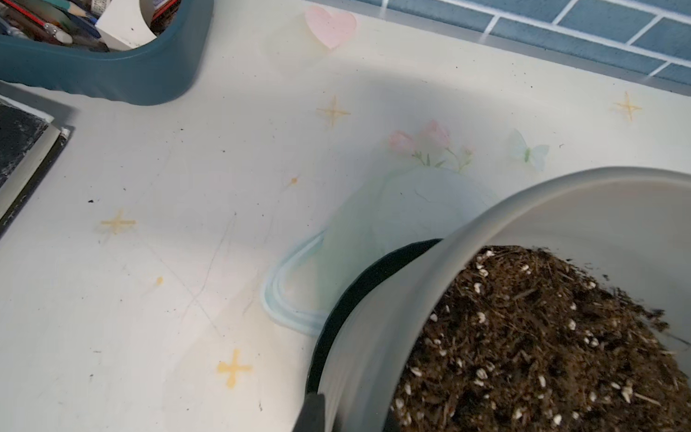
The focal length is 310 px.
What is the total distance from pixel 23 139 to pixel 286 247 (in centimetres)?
20.1

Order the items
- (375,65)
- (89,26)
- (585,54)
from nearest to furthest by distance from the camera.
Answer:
(89,26) → (375,65) → (585,54)

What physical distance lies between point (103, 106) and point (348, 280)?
247mm

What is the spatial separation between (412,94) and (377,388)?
289 millimetres

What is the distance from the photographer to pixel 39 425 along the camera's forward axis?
0.198 m

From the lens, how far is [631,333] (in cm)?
16.3

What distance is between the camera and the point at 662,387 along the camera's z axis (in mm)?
156

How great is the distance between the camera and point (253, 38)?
0.305 meters

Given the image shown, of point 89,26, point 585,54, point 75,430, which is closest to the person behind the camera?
point 75,430

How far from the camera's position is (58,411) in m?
0.201

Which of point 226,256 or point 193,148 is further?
point 193,148

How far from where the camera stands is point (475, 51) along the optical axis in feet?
1.120

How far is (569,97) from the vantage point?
343 mm

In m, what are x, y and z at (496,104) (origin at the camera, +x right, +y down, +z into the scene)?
(0.157, -0.108, 0.326)

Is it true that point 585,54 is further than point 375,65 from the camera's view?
Yes

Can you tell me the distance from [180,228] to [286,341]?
0.116m

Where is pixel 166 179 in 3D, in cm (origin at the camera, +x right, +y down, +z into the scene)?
(-14.6, -2.7, 25.3)

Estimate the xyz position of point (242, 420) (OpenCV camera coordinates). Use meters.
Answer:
(-0.071, 0.132, 0.213)

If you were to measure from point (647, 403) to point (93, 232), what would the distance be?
1.179 feet

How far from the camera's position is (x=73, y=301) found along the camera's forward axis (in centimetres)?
22.0

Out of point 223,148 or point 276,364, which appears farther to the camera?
point 223,148

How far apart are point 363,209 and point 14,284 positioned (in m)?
0.258

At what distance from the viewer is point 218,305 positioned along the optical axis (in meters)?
0.232
